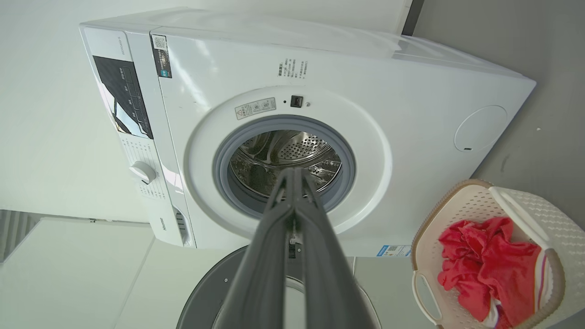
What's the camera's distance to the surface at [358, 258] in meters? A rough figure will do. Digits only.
1.27

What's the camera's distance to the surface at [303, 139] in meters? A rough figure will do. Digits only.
0.92

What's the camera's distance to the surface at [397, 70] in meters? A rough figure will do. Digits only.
0.39

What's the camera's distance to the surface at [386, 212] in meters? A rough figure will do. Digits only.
0.62

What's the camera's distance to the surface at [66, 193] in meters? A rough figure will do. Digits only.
1.22

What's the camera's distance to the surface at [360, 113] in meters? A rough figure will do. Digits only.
0.46

